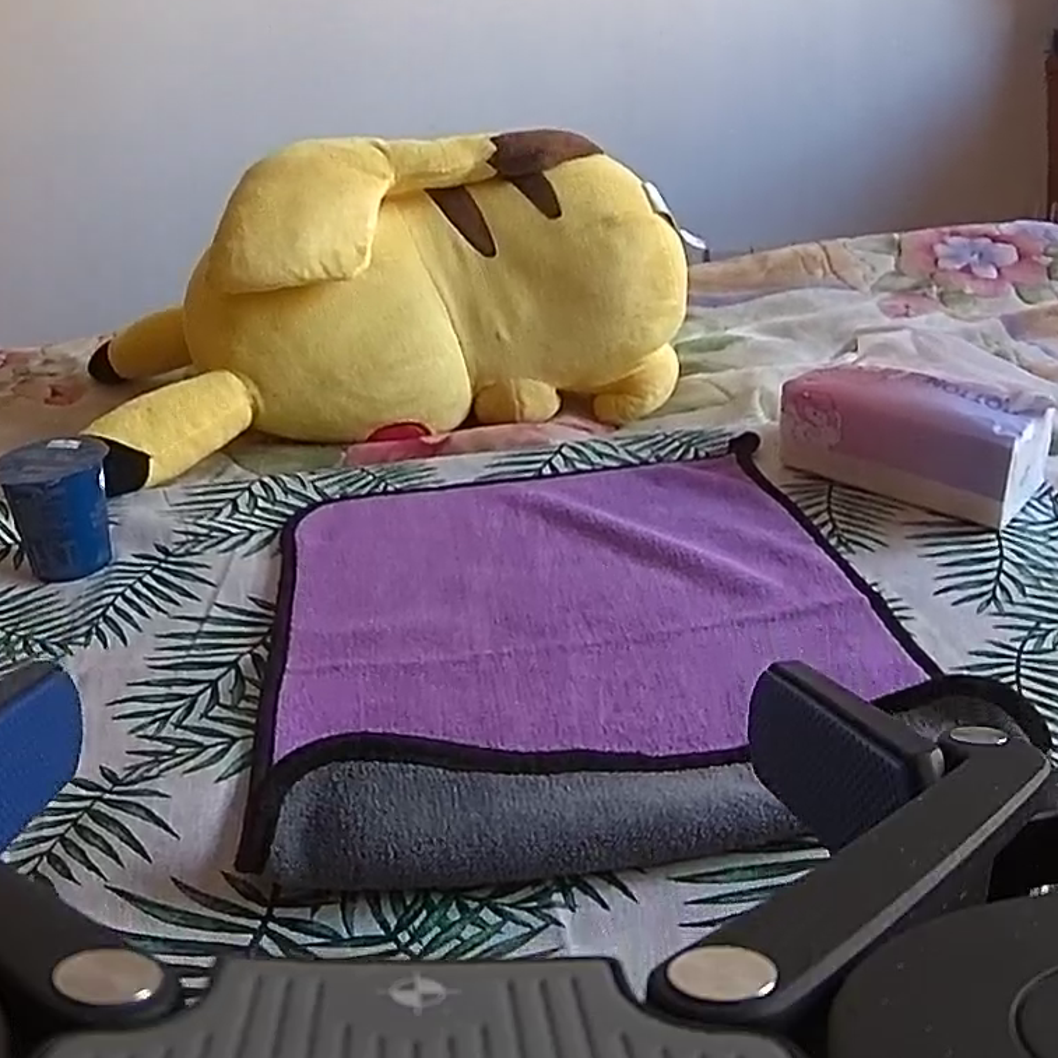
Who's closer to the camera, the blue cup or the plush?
The blue cup sits closer.
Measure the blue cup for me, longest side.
8.0cm, roughly.
